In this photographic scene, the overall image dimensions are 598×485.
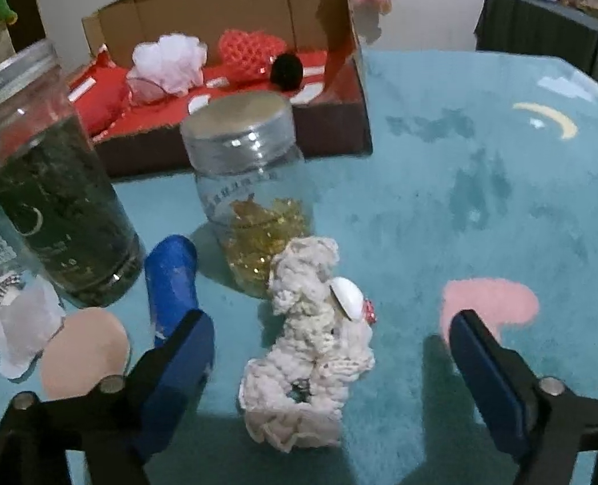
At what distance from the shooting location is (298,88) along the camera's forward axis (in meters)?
0.32

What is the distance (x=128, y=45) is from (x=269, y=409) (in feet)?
1.67

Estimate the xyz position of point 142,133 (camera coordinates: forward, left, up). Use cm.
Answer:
(20.9, 10.5, 7.0)

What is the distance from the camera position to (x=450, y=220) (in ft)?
0.55

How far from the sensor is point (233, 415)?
11.8cm

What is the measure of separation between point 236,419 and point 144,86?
13.97 inches

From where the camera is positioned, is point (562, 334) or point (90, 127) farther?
point (90, 127)

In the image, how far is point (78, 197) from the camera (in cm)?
13.3

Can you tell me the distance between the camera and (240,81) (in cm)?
34.8

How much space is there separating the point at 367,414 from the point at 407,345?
0.104ft

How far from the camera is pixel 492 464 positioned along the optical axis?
0.09 m

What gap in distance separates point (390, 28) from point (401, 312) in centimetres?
121.4

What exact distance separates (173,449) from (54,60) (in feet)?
0.53

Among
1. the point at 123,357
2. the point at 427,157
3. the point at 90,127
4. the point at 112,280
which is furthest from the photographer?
the point at 90,127

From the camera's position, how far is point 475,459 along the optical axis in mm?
90

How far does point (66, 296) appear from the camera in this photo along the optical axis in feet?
0.54

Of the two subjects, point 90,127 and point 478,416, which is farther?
point 90,127

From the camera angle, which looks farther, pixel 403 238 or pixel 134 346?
pixel 403 238

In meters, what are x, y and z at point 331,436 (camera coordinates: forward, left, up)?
(0.094, -0.009, -0.059)

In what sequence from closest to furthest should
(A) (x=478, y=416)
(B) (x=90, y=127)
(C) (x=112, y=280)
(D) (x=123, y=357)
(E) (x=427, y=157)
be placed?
(A) (x=478, y=416) < (D) (x=123, y=357) < (C) (x=112, y=280) < (E) (x=427, y=157) < (B) (x=90, y=127)

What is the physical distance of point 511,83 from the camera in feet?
0.94

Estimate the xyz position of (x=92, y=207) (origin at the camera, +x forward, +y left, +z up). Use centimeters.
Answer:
(14.2, 9.6, 1.4)

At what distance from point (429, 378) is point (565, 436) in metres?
0.07
